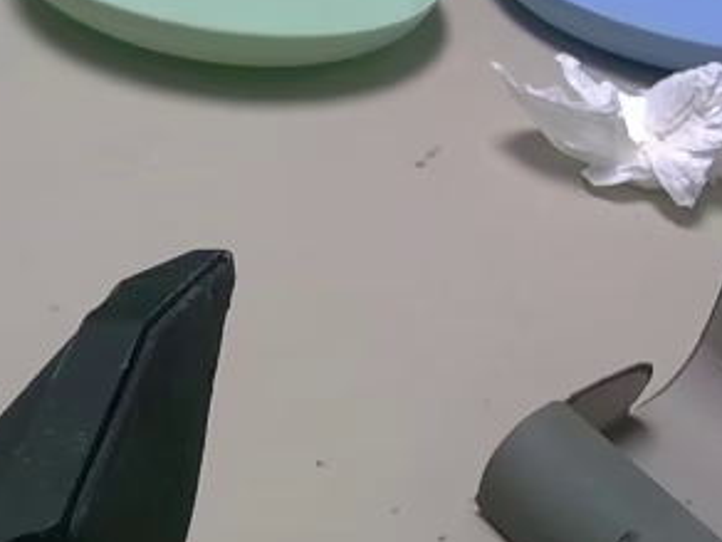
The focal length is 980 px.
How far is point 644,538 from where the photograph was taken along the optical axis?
0.19 meters

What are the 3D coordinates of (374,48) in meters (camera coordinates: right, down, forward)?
(0.006, -0.086, 0.373)

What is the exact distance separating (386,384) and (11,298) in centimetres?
9.5

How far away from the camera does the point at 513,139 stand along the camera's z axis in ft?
1.15

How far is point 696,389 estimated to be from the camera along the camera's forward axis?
260mm

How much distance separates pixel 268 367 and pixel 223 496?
1.58 inches

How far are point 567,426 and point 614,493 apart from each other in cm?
1.8

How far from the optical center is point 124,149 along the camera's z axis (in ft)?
0.99

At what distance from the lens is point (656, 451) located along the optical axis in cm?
23.9

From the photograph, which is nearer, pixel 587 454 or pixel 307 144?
pixel 587 454

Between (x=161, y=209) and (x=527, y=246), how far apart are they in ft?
0.36

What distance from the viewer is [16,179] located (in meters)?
0.28

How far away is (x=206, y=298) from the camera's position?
0.11 meters

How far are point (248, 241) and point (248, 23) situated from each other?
13.9 cm

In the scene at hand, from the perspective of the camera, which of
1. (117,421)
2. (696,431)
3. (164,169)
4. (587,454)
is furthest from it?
(164,169)

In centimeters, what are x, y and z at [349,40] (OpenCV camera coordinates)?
(-0.4, -8.4, 35.2)

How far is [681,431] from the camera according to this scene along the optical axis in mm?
246

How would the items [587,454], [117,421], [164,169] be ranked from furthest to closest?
1. [164,169]
2. [587,454]
3. [117,421]

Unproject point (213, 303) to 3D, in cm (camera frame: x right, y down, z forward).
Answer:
(-1.7, 0.4, 11.3)

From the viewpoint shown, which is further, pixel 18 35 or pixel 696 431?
pixel 18 35

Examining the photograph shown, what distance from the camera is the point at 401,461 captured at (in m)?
0.23

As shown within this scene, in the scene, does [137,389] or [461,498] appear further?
[461,498]

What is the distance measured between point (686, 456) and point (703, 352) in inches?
1.27
